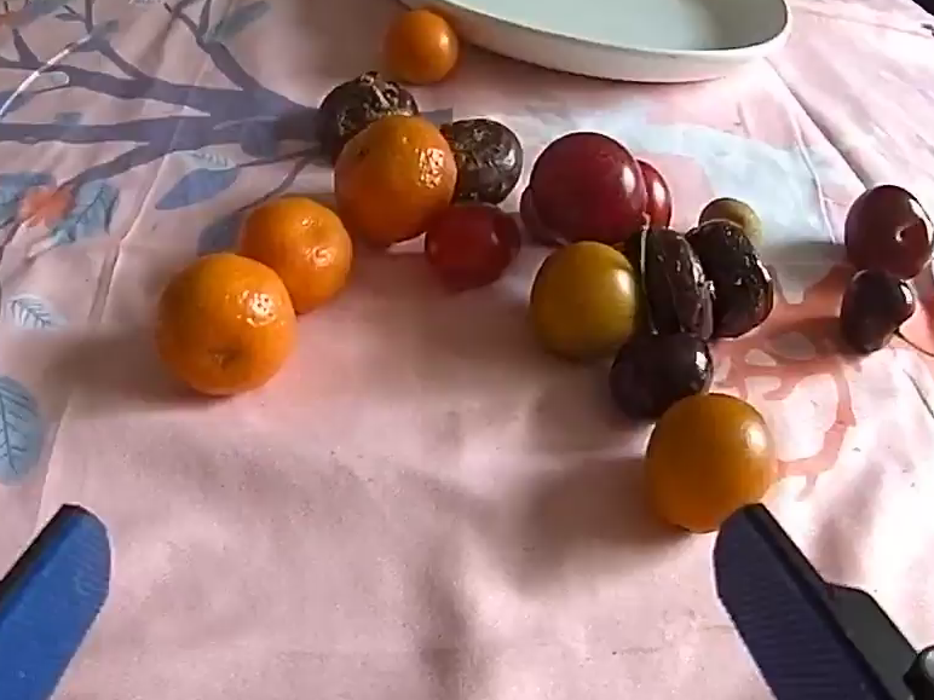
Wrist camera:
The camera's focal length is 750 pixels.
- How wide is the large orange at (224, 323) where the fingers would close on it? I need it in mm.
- 40 mm
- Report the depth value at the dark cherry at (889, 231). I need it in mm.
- 247 mm
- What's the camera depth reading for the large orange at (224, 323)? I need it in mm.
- 197 mm
